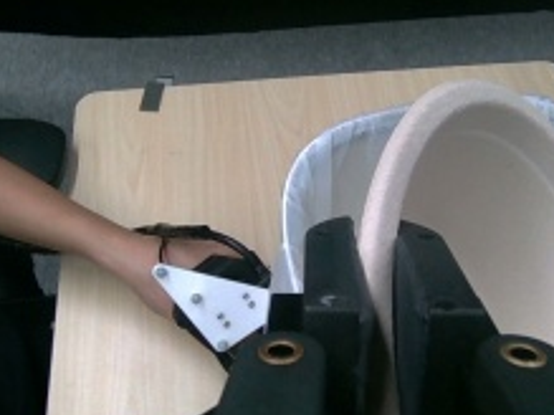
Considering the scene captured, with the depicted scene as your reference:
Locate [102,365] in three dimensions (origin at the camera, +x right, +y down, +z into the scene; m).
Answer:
(-0.151, 0.138, 0.486)

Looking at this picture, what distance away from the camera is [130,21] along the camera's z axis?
4.569ft

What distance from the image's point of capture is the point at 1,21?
4.507 ft

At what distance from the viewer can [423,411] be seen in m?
0.07

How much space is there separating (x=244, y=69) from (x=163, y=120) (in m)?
0.94

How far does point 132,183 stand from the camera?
1.931 feet

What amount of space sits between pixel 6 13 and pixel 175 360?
1.19m

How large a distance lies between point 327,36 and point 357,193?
1333mm

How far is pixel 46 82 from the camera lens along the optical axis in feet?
5.04

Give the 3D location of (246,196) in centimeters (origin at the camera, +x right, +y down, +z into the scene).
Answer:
(-3.1, -1.2, 58.0)

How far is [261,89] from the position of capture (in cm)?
66.0

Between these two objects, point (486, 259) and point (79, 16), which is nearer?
point (486, 259)

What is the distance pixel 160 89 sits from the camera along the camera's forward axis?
25.96 inches

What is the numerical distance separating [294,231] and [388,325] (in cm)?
18.9

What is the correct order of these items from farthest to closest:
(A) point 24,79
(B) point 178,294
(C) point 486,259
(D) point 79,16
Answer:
(A) point 24,79, (D) point 79,16, (B) point 178,294, (C) point 486,259

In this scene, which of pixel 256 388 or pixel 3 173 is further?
pixel 3 173

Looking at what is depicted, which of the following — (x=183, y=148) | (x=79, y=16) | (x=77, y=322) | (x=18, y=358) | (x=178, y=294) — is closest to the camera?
(x=178, y=294)

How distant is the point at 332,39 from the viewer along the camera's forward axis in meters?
1.59

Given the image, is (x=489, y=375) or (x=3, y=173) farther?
(x=3, y=173)

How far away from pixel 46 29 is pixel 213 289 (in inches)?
49.64

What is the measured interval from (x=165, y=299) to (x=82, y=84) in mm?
1244

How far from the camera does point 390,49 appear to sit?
156.8 centimetres

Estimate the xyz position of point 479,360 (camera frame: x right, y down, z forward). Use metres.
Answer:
(0.026, 0.019, 0.067)
